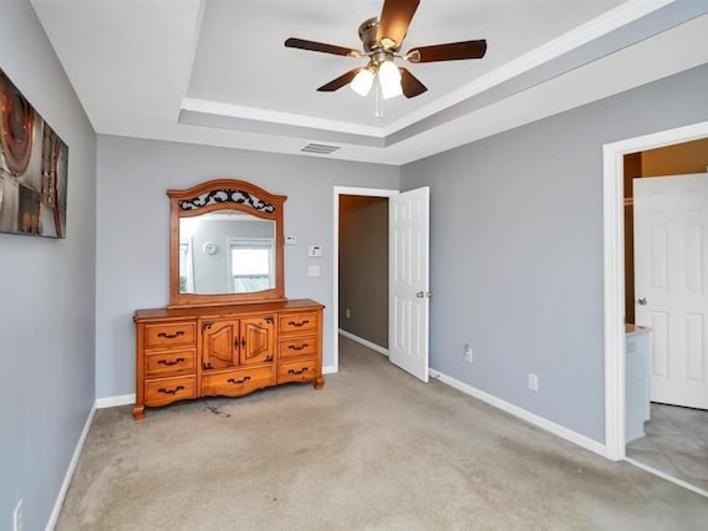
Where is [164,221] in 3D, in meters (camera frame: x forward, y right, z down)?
(3.47, -1.73, -0.40)

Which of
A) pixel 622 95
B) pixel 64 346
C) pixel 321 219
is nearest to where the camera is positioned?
pixel 64 346

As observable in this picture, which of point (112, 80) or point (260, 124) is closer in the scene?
point (112, 80)

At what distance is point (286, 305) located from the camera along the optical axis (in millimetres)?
3792

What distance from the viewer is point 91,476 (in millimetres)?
2224

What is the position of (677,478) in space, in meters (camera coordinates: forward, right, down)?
(2.38, 1.91, 1.26)

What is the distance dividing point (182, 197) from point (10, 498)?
2.64 metres

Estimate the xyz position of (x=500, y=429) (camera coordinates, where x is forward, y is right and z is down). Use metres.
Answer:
(2.98, 1.10, 1.24)

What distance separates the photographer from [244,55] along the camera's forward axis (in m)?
2.38

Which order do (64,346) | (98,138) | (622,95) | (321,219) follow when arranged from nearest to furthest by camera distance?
(64,346) < (622,95) < (98,138) < (321,219)

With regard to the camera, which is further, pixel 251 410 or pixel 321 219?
pixel 321 219

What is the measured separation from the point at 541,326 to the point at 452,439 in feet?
3.64

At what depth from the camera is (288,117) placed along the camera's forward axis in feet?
11.2

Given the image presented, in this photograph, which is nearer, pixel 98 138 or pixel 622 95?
pixel 622 95

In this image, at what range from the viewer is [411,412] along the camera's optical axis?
10.7ft

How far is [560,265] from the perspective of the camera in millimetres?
2928

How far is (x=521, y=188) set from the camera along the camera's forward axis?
3.20 meters

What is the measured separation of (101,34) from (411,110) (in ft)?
7.57

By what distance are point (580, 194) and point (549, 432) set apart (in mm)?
1754

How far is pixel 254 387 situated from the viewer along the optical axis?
346 centimetres

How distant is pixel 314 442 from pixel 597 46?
293 cm

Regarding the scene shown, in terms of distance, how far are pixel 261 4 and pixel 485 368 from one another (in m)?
3.22

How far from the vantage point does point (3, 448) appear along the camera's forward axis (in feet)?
4.15
